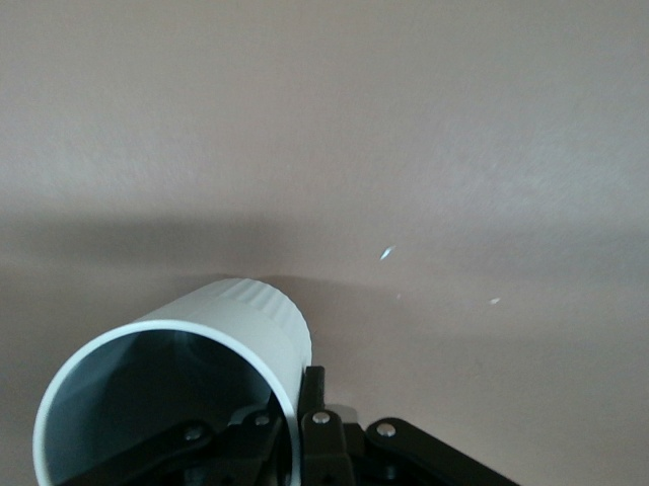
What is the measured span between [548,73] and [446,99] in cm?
5.6

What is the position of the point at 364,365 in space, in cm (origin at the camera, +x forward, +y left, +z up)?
(23.3, -2.2, -7.2)

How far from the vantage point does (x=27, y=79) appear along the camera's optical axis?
0.224 m

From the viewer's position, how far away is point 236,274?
0.758 ft

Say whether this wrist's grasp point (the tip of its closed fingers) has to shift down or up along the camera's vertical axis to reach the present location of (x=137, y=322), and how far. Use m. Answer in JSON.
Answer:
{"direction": "up", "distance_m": 0.035}

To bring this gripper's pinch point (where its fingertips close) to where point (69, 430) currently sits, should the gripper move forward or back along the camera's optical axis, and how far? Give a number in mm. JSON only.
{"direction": "back", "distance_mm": 32}

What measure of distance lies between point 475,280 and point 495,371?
0.183 feet

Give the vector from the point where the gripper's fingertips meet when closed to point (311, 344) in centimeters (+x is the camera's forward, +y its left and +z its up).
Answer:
(6.9, -0.2, 0.0)

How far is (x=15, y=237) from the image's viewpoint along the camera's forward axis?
0.767 feet

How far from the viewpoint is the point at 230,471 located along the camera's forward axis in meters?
0.088

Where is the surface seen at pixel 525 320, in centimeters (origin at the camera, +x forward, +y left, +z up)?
(22.6, -11.5, -4.4)

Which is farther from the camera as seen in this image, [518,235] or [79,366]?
[518,235]

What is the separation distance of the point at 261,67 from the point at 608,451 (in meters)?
0.302

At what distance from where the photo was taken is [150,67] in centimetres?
22.0

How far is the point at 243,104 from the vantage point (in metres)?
0.220

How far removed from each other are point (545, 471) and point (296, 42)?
0.953ft

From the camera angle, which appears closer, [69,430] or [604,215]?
[69,430]

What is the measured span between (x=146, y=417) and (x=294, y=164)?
0.146m

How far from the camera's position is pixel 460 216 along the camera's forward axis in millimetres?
222

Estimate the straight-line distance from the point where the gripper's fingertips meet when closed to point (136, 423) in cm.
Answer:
7.3

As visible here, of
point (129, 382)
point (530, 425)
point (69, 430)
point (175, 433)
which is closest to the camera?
point (175, 433)

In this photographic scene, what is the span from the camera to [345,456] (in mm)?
93

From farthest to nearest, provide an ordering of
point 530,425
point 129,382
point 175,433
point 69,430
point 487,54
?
point 530,425 > point 487,54 > point 129,382 > point 69,430 > point 175,433

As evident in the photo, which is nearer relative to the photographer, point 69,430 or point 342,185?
point 69,430

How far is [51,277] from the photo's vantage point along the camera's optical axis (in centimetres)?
23.5

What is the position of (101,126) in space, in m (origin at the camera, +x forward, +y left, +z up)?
(0.225, 0.130, 0.069)

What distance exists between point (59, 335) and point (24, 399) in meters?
0.048
